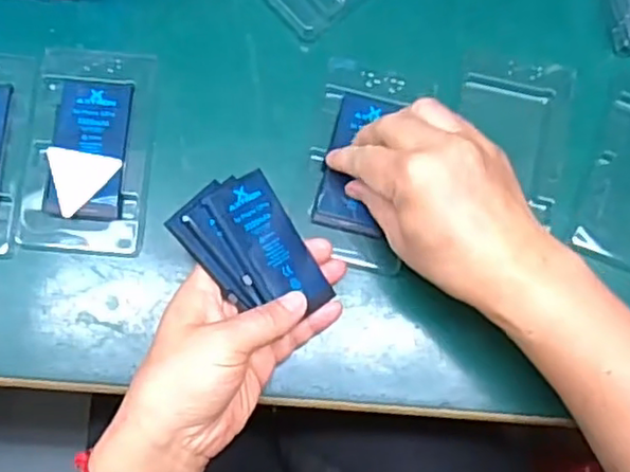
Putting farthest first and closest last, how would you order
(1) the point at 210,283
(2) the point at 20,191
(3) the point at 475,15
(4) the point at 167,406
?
(3) the point at 475,15
(2) the point at 20,191
(1) the point at 210,283
(4) the point at 167,406

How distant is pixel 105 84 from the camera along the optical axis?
0.420 m

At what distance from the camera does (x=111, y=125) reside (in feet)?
1.358

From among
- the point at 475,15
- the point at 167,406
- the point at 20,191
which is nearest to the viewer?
the point at 167,406

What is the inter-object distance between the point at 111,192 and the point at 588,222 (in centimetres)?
29.5

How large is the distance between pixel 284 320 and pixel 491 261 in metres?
0.109

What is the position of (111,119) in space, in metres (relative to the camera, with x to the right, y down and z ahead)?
(-0.126, -0.072, 0.414)

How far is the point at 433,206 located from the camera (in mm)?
341

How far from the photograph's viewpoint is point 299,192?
1.372 ft

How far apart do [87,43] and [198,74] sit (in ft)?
0.241

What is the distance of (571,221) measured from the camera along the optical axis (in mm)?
430

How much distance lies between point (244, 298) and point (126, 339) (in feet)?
0.272

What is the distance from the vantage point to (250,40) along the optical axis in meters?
0.439

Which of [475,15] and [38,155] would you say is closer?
[38,155]

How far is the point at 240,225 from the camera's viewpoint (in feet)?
1.217

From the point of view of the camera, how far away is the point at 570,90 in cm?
44.7

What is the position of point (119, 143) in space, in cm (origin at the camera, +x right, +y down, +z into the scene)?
(-12.1, -5.7, 41.3)

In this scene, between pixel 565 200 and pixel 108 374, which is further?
pixel 565 200

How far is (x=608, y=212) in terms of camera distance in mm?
436

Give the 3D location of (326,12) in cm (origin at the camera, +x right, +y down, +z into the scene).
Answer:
(0.7, -14.4, 44.2)

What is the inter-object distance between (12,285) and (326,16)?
25.7 centimetres

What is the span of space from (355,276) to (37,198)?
0.650ft

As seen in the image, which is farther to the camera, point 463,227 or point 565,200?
point 565,200
